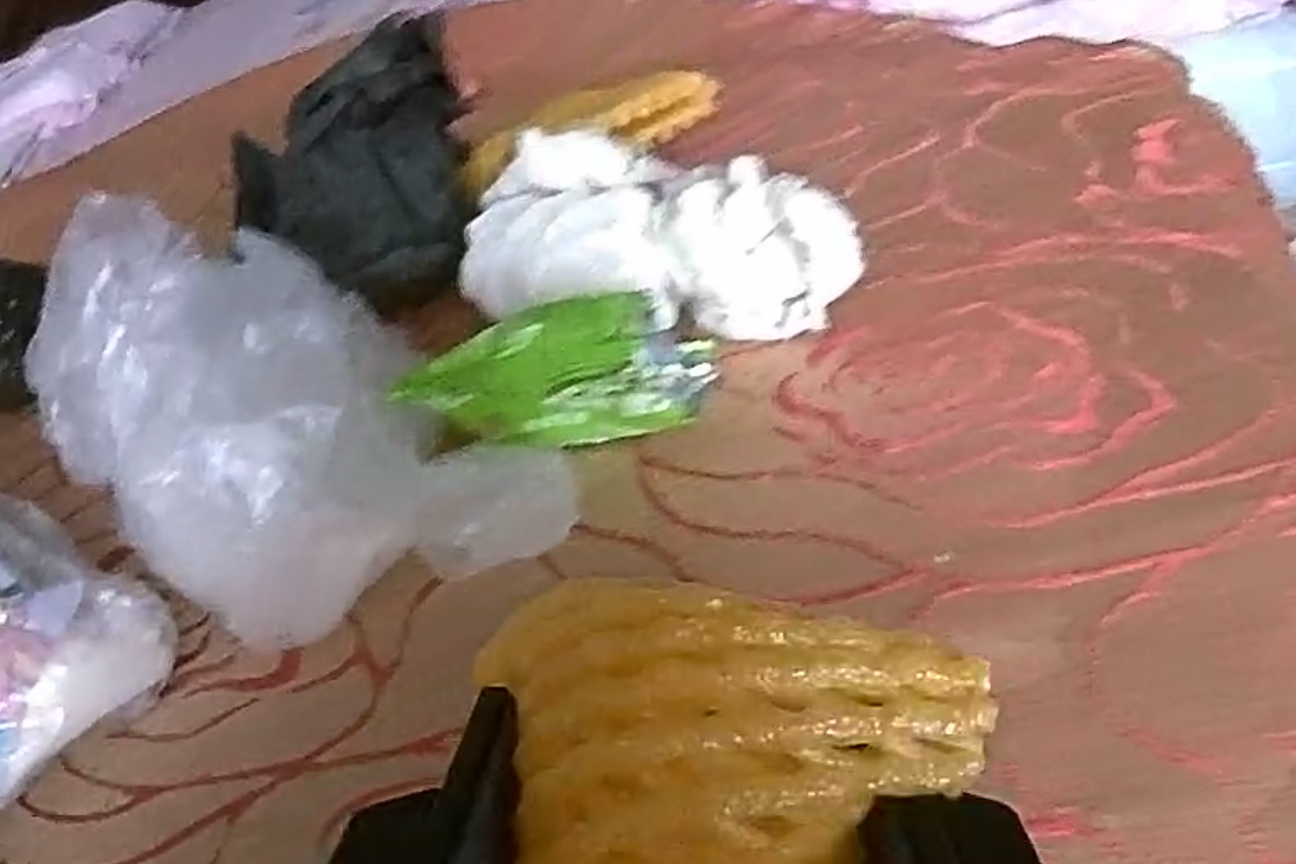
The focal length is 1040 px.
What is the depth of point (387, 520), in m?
0.179
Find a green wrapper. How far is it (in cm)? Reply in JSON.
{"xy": [567, 373], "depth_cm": 18.9}
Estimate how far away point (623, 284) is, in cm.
21.8
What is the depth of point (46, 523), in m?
0.207
